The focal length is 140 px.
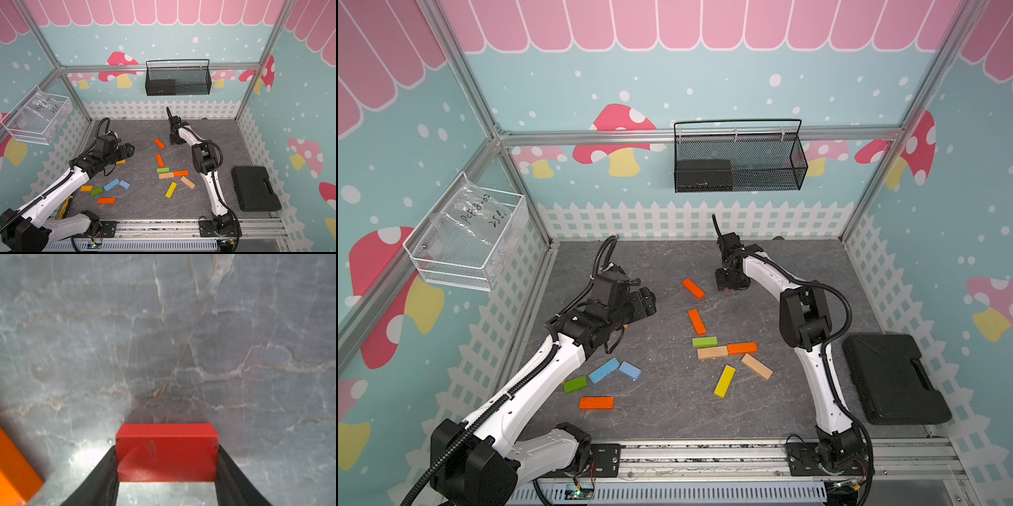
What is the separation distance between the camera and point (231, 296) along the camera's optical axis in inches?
3.52

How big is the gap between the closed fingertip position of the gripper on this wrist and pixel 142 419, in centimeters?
2.9

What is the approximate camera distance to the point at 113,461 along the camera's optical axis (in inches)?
3.24

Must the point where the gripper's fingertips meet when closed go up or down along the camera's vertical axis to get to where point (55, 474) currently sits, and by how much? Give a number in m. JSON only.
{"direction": "down", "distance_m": 0.017}

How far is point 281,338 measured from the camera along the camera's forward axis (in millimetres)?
93

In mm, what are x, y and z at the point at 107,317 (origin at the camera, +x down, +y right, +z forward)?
(-38, -39, 91)

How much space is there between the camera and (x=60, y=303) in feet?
0.29

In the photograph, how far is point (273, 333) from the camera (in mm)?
93

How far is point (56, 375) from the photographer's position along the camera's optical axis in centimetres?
9.6

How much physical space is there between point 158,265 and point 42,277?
7.3 centimetres

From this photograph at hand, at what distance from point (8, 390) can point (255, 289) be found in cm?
17.7

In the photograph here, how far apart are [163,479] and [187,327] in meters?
0.09

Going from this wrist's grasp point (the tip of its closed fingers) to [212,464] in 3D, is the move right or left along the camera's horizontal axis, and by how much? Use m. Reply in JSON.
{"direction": "right", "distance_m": 0.026}

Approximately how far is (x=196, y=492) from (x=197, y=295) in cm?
13.1

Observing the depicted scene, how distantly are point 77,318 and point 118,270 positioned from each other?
0.04 metres

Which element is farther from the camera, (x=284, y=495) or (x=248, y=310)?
(x=284, y=495)

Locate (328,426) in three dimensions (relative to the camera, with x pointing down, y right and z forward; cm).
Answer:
(3.1, 11.6, 10.3)

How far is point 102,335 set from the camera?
9.2 centimetres

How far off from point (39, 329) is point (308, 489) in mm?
222

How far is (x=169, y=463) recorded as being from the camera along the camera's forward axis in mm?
84

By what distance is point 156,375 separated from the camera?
0.313 ft

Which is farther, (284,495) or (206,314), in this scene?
(284,495)

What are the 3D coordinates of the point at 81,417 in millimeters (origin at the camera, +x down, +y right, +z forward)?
(25, -61, 100)

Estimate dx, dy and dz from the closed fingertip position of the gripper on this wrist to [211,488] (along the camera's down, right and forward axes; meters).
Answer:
(0.027, 0.032, 0.011)

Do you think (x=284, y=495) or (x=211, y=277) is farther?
(x=284, y=495)
